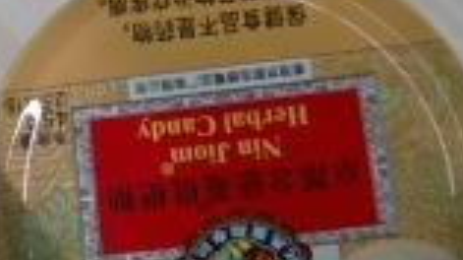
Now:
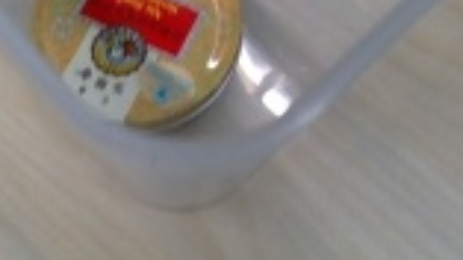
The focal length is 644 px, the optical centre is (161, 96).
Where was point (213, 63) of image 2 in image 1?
moved
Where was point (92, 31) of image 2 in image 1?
moved
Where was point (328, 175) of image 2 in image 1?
out of view
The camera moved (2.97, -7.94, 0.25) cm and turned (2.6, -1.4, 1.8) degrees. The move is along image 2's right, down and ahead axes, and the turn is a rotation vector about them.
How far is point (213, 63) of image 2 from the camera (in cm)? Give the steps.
In image 1: it moved, so can't triangulate
Depth by eye: about 21.3 cm
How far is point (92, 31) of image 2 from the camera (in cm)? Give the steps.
In image 1: it moved, so can't triangulate
Depth by eye: about 21.7 cm
